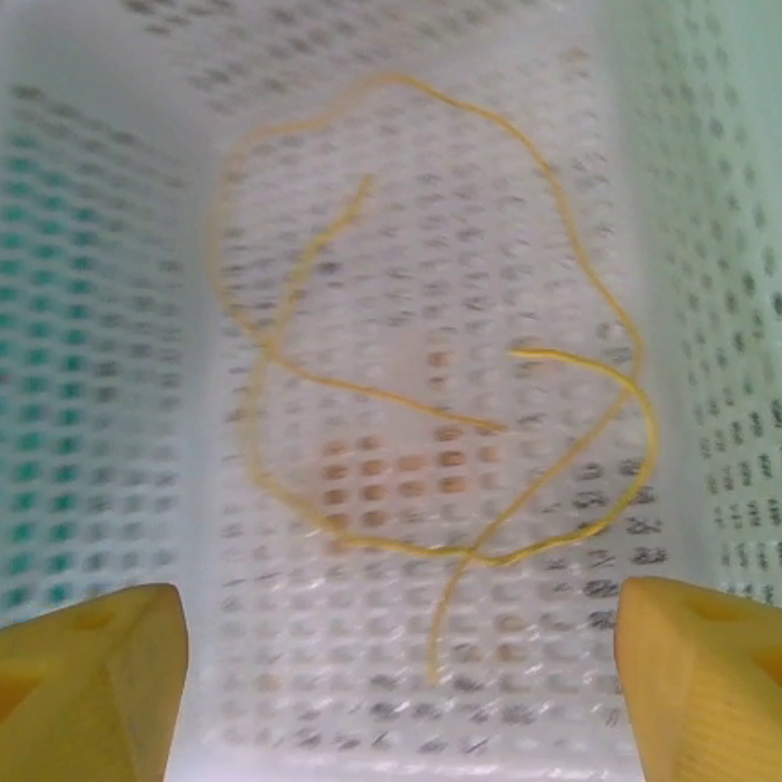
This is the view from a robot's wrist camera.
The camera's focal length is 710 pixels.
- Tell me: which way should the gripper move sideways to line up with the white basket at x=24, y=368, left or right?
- left
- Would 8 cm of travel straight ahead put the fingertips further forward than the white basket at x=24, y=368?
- no
